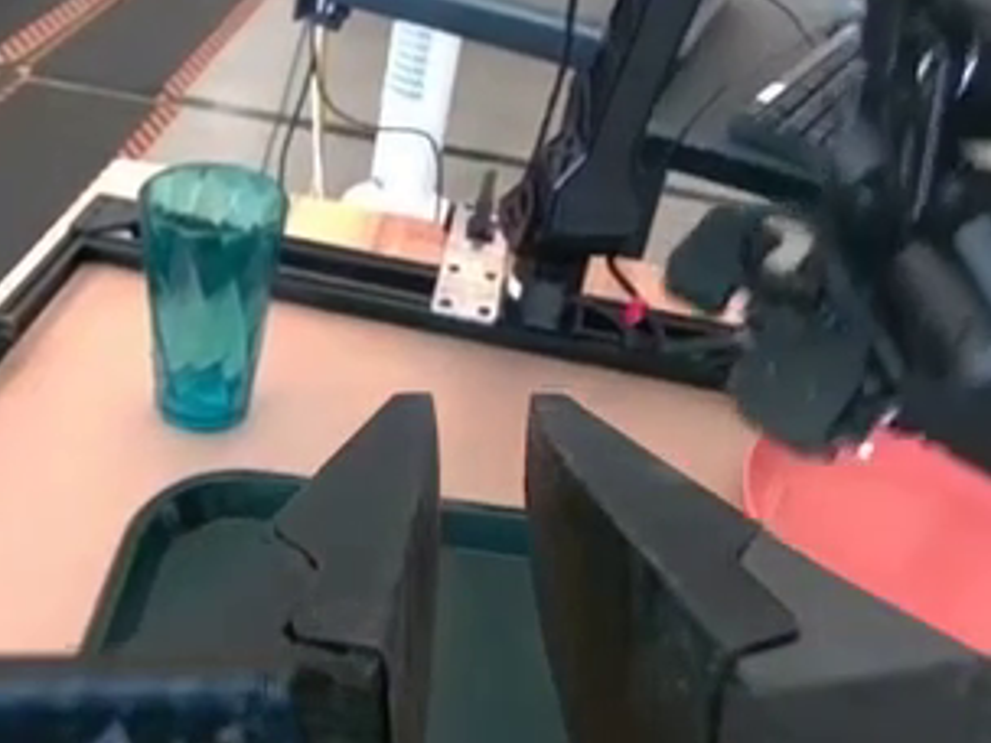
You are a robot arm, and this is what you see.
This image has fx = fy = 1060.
Q: how long the cup in real life
A: 19.0 cm
